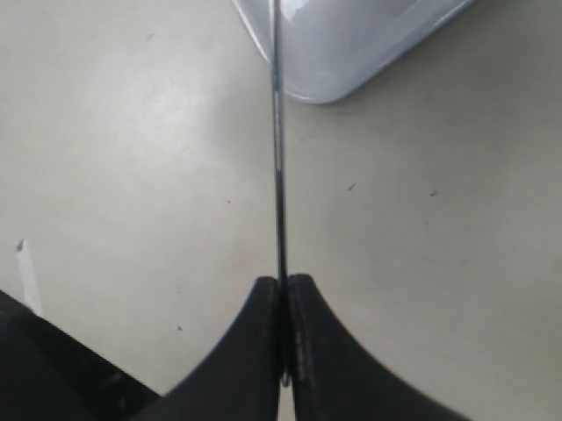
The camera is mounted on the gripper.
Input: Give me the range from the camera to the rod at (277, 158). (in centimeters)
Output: 23.9 cm
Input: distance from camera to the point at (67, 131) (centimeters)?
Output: 33.8 cm
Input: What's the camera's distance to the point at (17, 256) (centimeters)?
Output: 37.6 cm
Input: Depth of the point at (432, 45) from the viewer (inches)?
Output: 7.8 in
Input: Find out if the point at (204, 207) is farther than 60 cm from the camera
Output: Nope
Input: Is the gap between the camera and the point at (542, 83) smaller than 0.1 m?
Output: Nope
